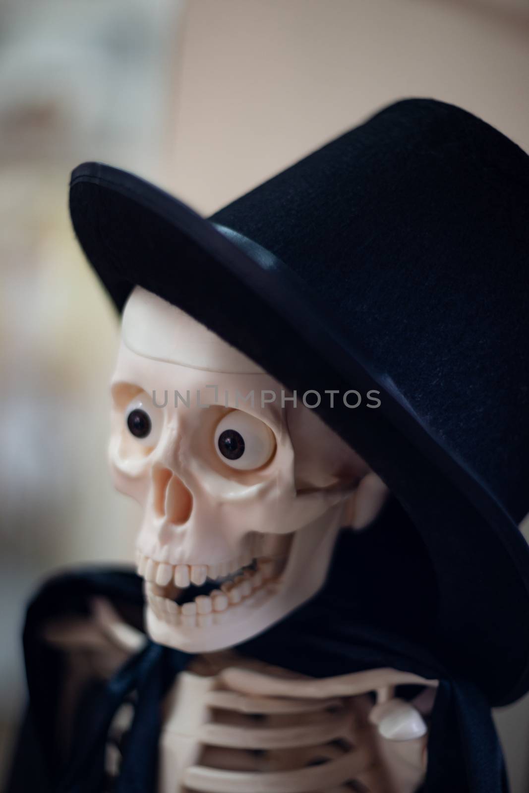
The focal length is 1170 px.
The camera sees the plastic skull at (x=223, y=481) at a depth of 0.545 m.
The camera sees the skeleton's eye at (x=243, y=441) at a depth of 0.536 m.
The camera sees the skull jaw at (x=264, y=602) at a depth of 0.572 m.
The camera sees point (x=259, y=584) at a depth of 0.577 m.
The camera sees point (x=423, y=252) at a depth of 0.531 m.
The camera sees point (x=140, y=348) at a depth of 0.542 m.
